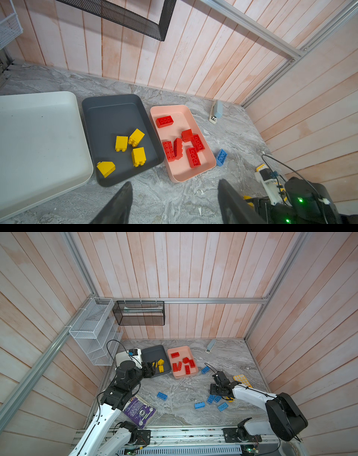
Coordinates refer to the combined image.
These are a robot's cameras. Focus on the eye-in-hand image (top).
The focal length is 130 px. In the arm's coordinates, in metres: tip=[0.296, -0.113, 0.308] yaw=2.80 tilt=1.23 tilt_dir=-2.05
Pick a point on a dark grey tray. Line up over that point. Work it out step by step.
Dark grey tray: pixel (108, 114)
Going straight down, the gripper lands at: (127, 223)
Gap right in the image ≈ -0.132 m
Gap up in the image ≈ 0.277 m
Image right, in the arm's axes = (cos(yaw), sin(yaw)) = (cos(2.80), sin(2.80)) = (-0.942, 0.335)
Image up, in the arm's axes = (-sin(yaw), cos(yaw)) = (-0.335, -0.942)
Move = gap right * image right + gap up * image up = -0.132 * (-0.942, 0.335) + 0.277 * (-0.335, -0.942) = (0.032, -0.305) m
New position = tip + move = (0.296, -0.113) + (0.032, -0.305) = (0.328, -0.418) m
Length of the move = sqrt(0.032^2 + (-0.305)^2) = 0.307 m
Lined up already (within 0.02 m)? 0.307 >= 0.02, so no
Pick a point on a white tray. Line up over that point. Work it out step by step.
White tray: pixel (39, 126)
Going straight down, the gripper lands at: (127, 223)
Gap right in the image ≈ -0.278 m
Gap up in the image ≈ 0.187 m
Image right, in the arm's axes = (cos(yaw), sin(yaw)) = (cos(2.80), sin(2.80)) = (-0.942, 0.335)
Image up, in the arm's axes = (-sin(yaw), cos(yaw)) = (-0.335, -0.942)
Move = gap right * image right + gap up * image up = -0.278 * (-0.942, 0.335) + 0.187 * (-0.335, -0.942) = (0.199, -0.269) m
New position = tip + move = (0.296, -0.113) + (0.199, -0.269) = (0.495, -0.382) m
Length of the move = sqrt(0.199^2 + (-0.269)^2) = 0.335 m
Lined up already (within 0.02 m)? 0.335 >= 0.02, so no
